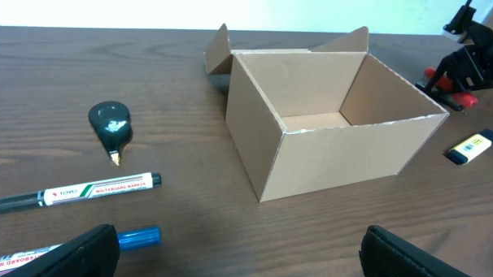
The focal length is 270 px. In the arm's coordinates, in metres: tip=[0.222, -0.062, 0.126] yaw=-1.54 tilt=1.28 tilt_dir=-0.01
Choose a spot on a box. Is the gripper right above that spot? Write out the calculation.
Box: at (330, 120)
Where the gripper would land: below the picture
Error right in the picture ≈ 0.159 m
Error up in the picture ≈ 0.272 m
Picture right, in the arm's axes = (cos(yaw), sin(yaw)) = (cos(-1.54), sin(-1.54)) = (0.031, -1.000)
Picture up, in the arm's axes = (-sin(yaw), cos(yaw)) = (1.000, 0.031)
Move = error right · picture right + error up · picture up = 0.159 · (0.031, -1.000) + 0.272 · (1.000, 0.031) = (0.277, -0.151) m
Goal = tip + move = (0.222, -0.062) + (0.277, -0.151) = (0.499, -0.213) m
Distance to move = √(0.277² + (-0.151)²) = 0.315 m
Lined up (within 0.02 m)? 0.315 ≥ 0.02, so no
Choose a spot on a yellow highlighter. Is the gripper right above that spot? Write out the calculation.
Yellow highlighter: at (460, 154)
Where the gripper would land: below the picture
Error right in the picture ≈ 0.326 m
Error up in the picture ≈ 0.210 m
Picture right, in the arm's axes = (cos(yaw), sin(yaw)) = (cos(-1.54), sin(-1.54)) = (0.031, -1.000)
Picture up, in the arm's axes = (-sin(yaw), cos(yaw)) = (1.000, 0.031)
Move = error right · picture right + error up · picture up = 0.326 · (0.031, -1.000) + 0.210 · (1.000, 0.031) = (0.220, -0.319) m
Goal = tip + move = (0.222, -0.062) + (0.220, -0.319) = (0.442, -0.381) m
Distance to move = √(0.220² + (-0.319)²) = 0.388 m
Lined up (within 0.02 m)? 0.388 ≥ 0.02, so no
